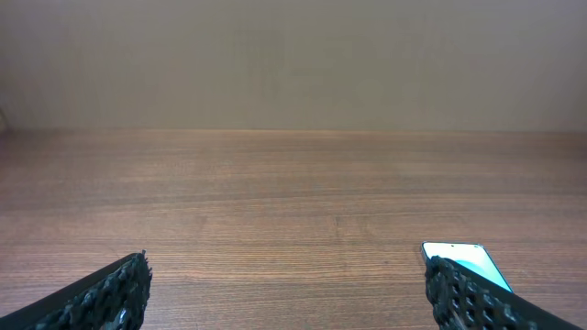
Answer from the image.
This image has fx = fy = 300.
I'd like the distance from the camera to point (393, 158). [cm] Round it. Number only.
53
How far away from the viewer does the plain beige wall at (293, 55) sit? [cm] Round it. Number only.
56
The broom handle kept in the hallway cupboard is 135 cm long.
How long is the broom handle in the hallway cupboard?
The broom handle is 135 cm long.
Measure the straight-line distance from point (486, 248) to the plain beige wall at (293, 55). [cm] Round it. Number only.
43
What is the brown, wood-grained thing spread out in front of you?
A wooden surface, like a tabletop
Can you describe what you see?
A brown wood-grain surface stretches back to a plain greyish-beige wall, with two dark gripper fingers at the lower corners and a small, flat white and pale-blue object partly behind the right one.
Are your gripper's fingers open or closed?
Open
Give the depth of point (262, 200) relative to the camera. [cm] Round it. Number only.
42
